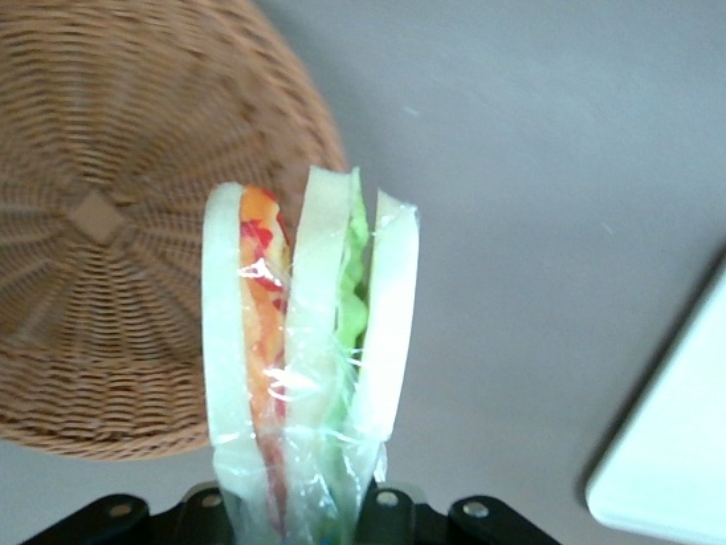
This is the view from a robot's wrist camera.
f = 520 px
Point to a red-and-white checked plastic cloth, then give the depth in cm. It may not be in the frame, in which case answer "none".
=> none
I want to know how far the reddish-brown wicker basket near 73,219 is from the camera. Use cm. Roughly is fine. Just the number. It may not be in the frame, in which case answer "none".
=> 30
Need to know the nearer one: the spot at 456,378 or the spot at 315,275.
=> spot at 315,275
